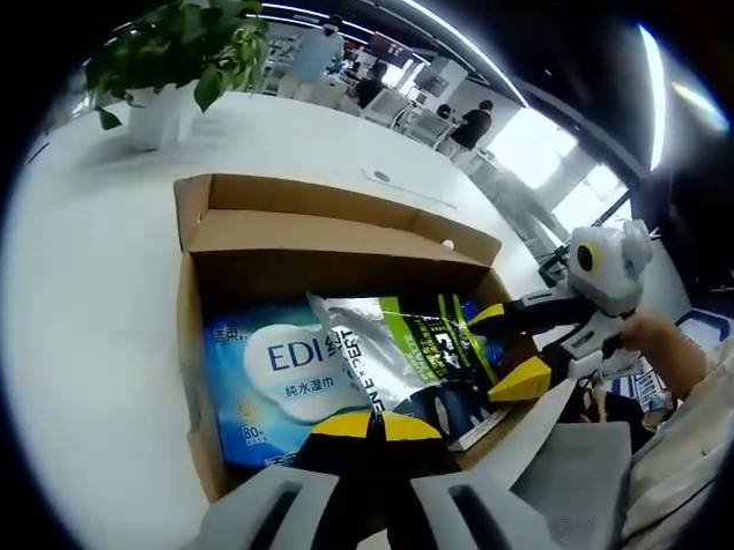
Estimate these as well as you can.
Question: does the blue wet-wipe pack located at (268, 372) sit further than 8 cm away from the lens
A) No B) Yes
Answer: B

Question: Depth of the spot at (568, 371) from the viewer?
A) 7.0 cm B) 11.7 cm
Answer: B

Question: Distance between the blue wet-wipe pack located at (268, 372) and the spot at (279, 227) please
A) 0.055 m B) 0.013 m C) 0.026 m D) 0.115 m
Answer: D

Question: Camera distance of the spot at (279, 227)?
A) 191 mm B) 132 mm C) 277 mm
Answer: A

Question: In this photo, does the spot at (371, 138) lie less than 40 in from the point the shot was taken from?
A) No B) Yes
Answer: B

